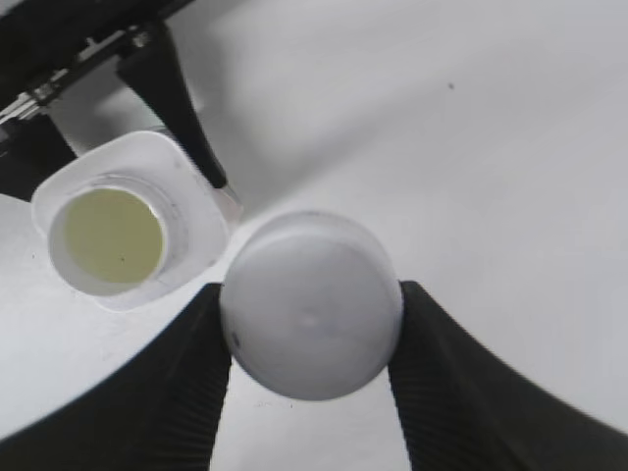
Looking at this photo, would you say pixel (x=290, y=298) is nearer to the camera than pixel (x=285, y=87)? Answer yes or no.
yes

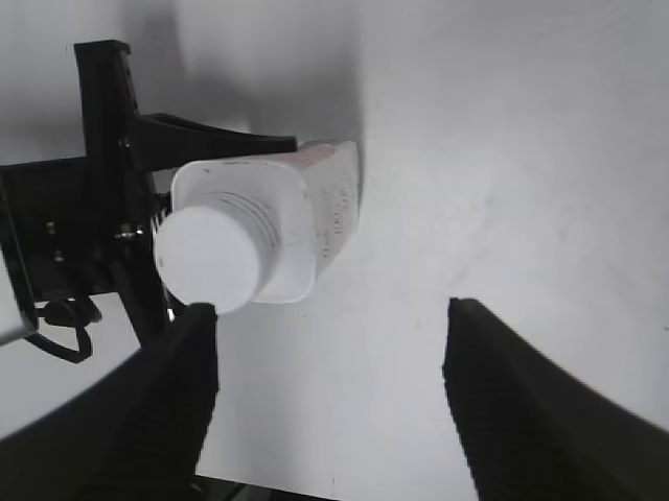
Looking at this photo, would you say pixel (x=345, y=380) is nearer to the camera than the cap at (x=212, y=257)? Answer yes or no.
no

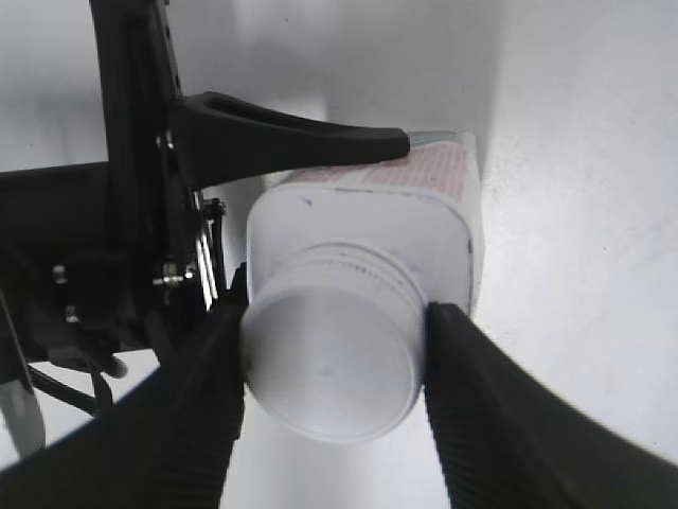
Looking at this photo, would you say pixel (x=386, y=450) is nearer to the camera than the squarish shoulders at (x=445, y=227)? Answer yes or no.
no

